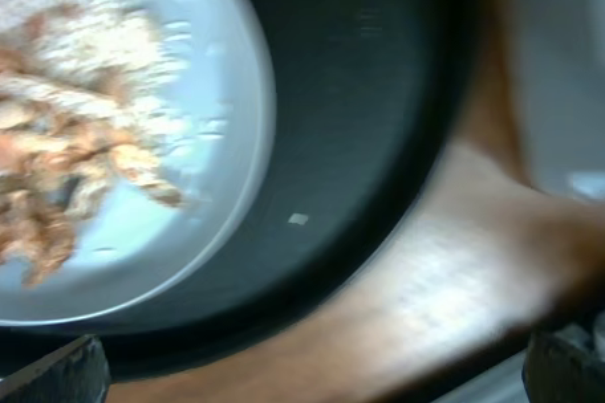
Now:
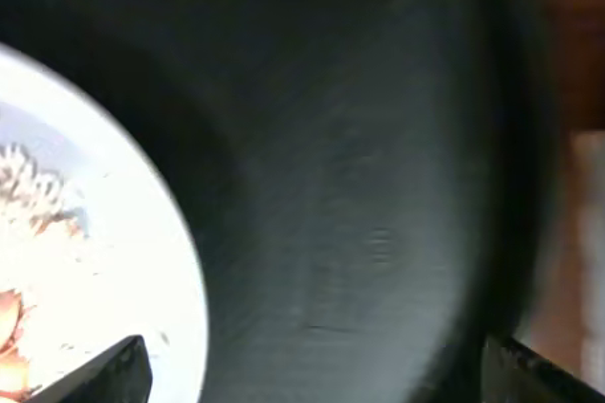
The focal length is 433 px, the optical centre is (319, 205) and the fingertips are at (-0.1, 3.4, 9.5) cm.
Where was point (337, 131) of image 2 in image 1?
out of view
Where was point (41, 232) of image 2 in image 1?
[124, 20]
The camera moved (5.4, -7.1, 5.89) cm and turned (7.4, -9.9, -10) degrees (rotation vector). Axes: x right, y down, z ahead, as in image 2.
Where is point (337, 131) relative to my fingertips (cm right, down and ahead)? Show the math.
Same point in image 1: out of view, so can't triangulate
Estimated depth ≈ 16.3 cm
Right of the camera = (x − centre x) × depth ÷ focal length = (337 − 319) × 16.3 ÷ 433 = 0.7 cm
Down from the camera = (y − centre y) × depth ÷ focal length = (131 − 205) × 16.3 ÷ 433 = -2.8 cm
Offset = (right, down, depth) − fingertips = (0.7, -2.8, 16.3) − (-0.1, 3.4, 9.5) = (0.8, -6.2, 6.8) cm
Between the fingers? no
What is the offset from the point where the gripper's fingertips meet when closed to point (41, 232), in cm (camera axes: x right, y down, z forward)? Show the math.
Same point in image 1: (124, 20)
Lens distortion: small
Without the rotation = (124, 20) rotated by (-7.4, 9.9, 10) degrees = (241, 69)
Disparity in x = 241 − 41 = 200 px
Pixels from centre = 241 − 319 = -78 px
Depth = (focal length × move right − pixels from centre × move ahead) ÷ disparity = (433 × 5.4 − (-78) × 5.89) ÷ 200 = (2338.2 − (-459.42)) ÷ 200 = 2797.62 ÷ 200 = 14.0 cm
Right of the camera = (x − centre x) × depth ÷ focal length = (41 − 319) × 14.0 ÷ 433 = -9.0 cm
Down from the camera = (y − centre y) × depth ÷ focal length = (232 − 205) × 14.0 ÷ 433 = 0.9 cm
Offset = (right, down, depth) − fingertips = (-9.0, 0.9, 14.0) − (-0.1, 3.4, 9.5) = (-8.9, -2.5, 4.5) cm
Between the fingers? no
